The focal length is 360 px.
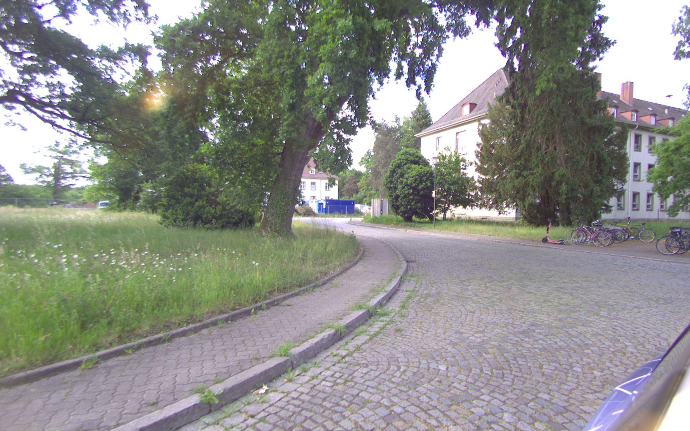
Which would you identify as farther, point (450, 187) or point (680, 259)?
point (450, 187)

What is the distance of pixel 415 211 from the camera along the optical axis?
3110cm

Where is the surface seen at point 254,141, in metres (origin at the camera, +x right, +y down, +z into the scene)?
(-3.84, -2.99, 15.92)

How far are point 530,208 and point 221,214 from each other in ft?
66.2

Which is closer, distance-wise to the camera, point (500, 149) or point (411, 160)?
point (500, 149)

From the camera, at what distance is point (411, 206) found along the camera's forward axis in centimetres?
3057

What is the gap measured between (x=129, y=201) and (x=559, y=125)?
37904 mm

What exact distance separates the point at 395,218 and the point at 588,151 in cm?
1545

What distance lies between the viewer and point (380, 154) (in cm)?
7810

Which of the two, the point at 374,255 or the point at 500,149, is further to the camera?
the point at 500,149

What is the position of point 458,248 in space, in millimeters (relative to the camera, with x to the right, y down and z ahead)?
(4618, 1404, 13920)

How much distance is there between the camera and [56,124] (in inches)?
792

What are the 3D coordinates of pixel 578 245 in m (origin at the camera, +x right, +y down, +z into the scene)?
(10.66, 1.49, 15.97)

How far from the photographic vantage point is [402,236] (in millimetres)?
19527

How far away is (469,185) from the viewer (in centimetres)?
2794

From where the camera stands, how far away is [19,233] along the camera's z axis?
34.9ft

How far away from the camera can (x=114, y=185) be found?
3772 cm

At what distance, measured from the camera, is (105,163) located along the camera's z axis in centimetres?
3675

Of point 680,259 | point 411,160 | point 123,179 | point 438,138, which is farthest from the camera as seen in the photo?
point 438,138

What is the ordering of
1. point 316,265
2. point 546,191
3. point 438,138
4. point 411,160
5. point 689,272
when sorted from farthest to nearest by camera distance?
point 438,138
point 411,160
point 546,191
point 689,272
point 316,265

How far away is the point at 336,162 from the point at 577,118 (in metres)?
20.5

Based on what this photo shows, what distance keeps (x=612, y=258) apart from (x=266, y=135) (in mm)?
11912

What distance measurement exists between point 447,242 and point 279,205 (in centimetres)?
782
